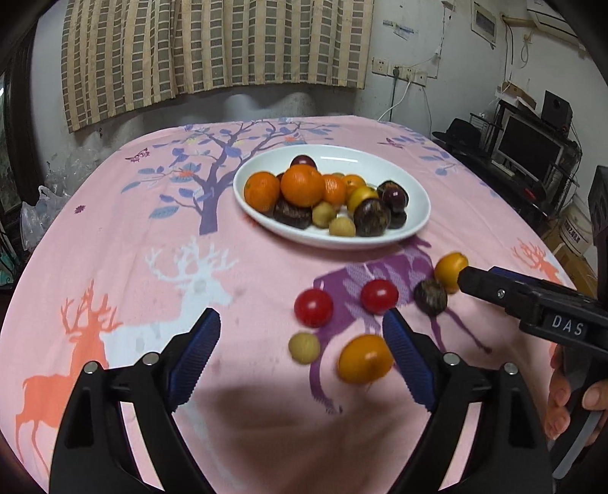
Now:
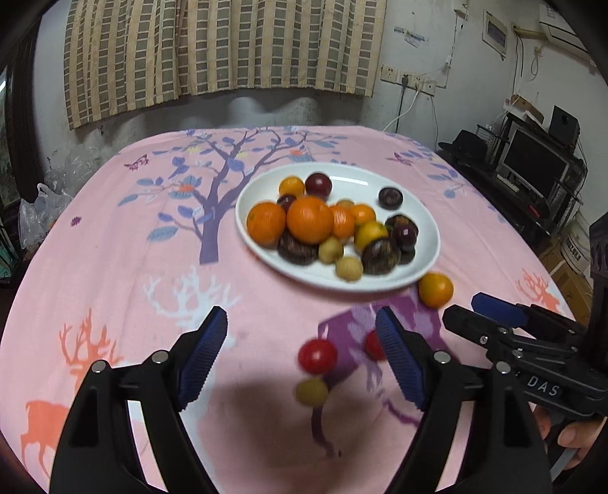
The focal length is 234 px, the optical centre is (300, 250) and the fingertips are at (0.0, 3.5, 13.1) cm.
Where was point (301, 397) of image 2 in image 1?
[298, 352]
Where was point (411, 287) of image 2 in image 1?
[405, 247]
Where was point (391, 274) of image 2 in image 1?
[384, 235]
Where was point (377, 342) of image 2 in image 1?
[373, 294]
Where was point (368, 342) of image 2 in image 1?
[364, 295]
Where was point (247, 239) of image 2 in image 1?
[245, 206]
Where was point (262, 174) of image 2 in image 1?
[257, 156]
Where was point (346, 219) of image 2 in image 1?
[337, 186]
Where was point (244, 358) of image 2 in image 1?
[241, 313]
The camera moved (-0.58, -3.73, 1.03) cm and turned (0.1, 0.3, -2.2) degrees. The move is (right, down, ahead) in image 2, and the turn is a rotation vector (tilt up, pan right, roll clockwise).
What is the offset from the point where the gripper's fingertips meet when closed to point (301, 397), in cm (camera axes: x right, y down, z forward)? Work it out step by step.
In image 1: (298, 352)
Lens distortion: too large to triangulate
Estimated depth ≈ 14.3 cm
Right of the camera ≈ 0.0 cm
Down from the camera ≈ 10.5 cm
From the fingertips = (right, down, depth) − fingertips = (0.0, 10.5, 14.3) − (0.0, 3.5, 13.1) = (0.0, 7.0, 1.2) cm
Between the fingers? no
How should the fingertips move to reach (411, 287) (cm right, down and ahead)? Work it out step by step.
In image 1: (405, 247)
Lens distortion: small
Without the rotation = (405, 247) rotated by (-0.1, -0.3, 2.2) degrees = (404, 251)
Parallax in y = 251 − 287 = -36 px
Pixels from centre = 251 − 250 = 1 px
Depth = (focal length × move down − pixels from centre × move ahead) ÷ parallax = (234 × (-3.73) − 1 × 1.03) ÷ (-36) = (-872.82 − 1.03) ÷ (-36) = -873.85 ÷ (-36) = 24.3 cm
Right of the camera ≈ 12.6 cm
Down from the camera ≈ 4.2 cm
From the fingertips = (right, down, depth) − fingertips = (12.6, 4.2, 24.3) − (0.0, 3.5, 13.1) = (12.6, 0.7, 11.2) cm
Between the fingers? no
